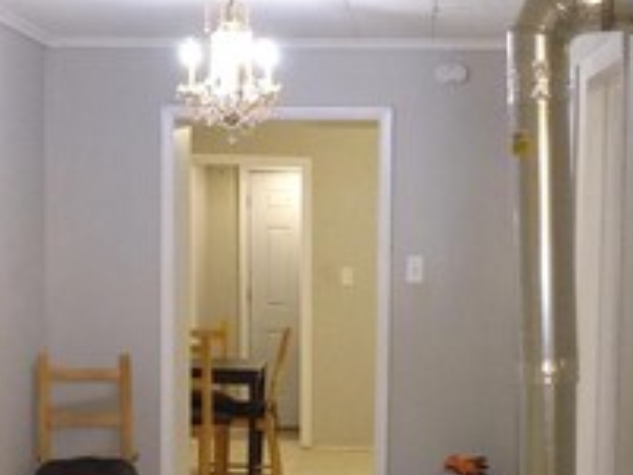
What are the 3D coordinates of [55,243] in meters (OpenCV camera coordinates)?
(-1.07, 0.03, 5.46)

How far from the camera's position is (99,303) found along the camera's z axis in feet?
17.9

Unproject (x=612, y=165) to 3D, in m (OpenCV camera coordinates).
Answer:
(0.75, -0.18, 3.37)

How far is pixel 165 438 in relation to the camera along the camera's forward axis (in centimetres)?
544

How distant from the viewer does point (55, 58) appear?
214 inches

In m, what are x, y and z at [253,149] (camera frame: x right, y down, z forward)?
(-0.40, -0.55, 8.57)

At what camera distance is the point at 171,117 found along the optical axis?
5427 mm

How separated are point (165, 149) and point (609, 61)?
2702 mm

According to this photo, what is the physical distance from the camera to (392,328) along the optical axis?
215 inches

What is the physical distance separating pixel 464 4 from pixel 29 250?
1.94 metres

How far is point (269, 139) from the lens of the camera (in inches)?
339

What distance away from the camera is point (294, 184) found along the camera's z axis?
349 inches

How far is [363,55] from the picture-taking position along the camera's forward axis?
5.43m

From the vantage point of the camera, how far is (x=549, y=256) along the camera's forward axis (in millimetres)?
2591

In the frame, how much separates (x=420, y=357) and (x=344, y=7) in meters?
1.56

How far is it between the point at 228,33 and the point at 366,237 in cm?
461

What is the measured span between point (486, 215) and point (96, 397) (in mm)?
1770
